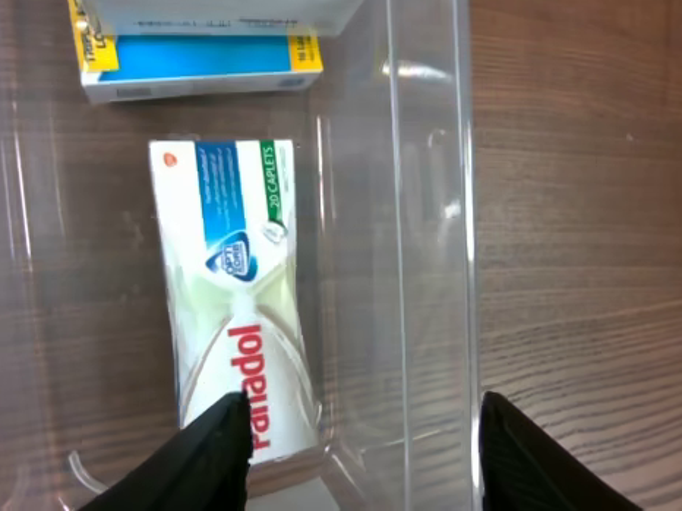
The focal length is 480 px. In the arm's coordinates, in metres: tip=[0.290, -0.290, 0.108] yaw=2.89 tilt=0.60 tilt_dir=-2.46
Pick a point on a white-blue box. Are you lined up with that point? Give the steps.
White-blue box: pixel (240, 336)
Going straight down, the gripper lands at: (277, 340)
Offset right in the image ≈ -0.013 m
Offset up in the image ≈ 0.003 m
Image right, in the arm's axes = (cos(yaw), sin(yaw)) = (cos(2.89), sin(2.89)) = (-0.969, 0.249)
Image up, in the arm's axes = (-sin(yaw), cos(yaw)) = (-0.249, -0.969)
Move = offset right · image right + offset up · image up = -0.013 · (-0.969, 0.249) + 0.003 · (-0.249, -0.969) = (0.012, -0.006) m
New position = tip + move = (0.290, -0.290) + (0.012, -0.006) = (0.302, -0.296) m
Length of the move = √(0.012² + (-0.006)²) = 0.013 m
Lined up (within 0.02 m)? 0.013 < 0.02, so yes
